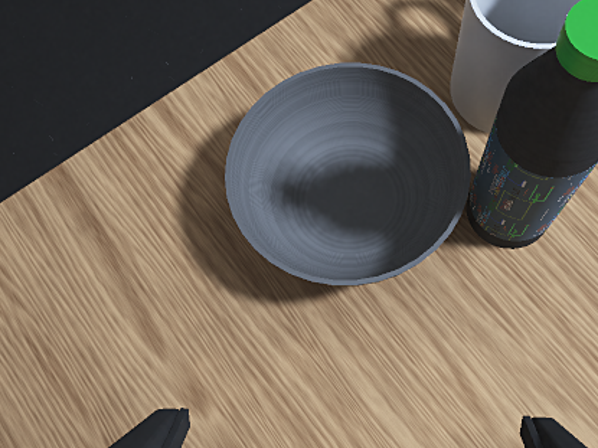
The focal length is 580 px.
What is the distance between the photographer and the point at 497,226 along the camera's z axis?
0.341 meters

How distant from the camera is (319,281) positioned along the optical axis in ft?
1.061

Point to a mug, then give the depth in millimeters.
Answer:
(520, 7), 387 millimeters

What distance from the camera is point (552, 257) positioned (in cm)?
35.9

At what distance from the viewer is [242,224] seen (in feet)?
1.124

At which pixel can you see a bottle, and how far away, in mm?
(555, 123), 243 mm

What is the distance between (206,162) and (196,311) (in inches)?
4.24

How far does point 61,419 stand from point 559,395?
0.306m

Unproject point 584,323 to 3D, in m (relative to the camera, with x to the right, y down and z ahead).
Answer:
(0.178, 0.062, 0.341)

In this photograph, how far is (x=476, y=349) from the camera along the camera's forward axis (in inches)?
13.57

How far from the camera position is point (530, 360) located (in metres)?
0.337

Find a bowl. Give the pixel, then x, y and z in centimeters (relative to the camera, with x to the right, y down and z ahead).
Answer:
[347, 175], at (3.4, -3.3, 39.6)

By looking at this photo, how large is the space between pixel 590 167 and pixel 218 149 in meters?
0.250

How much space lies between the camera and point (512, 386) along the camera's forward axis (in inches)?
13.12

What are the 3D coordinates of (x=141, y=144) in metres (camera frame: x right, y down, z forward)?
(-0.111, -0.055, 0.430)

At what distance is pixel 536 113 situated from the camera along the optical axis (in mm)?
247
